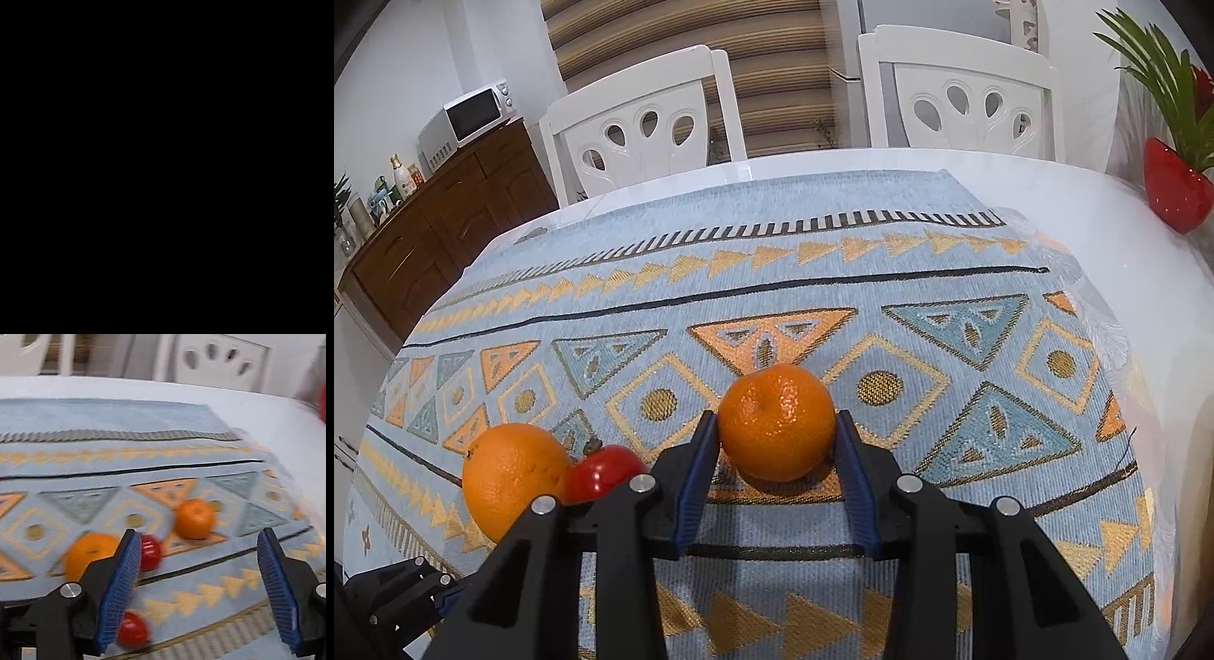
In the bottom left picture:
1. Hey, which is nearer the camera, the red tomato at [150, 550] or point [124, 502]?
It's the red tomato at [150, 550].
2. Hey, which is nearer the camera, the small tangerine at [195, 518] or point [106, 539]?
It's point [106, 539].
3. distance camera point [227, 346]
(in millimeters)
It's 671 mm away.
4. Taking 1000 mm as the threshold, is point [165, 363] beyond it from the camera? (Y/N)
N
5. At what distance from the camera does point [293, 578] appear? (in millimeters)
Roughly 85 mm from the viewpoint.
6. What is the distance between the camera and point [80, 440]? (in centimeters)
It's 35.0 cm away.
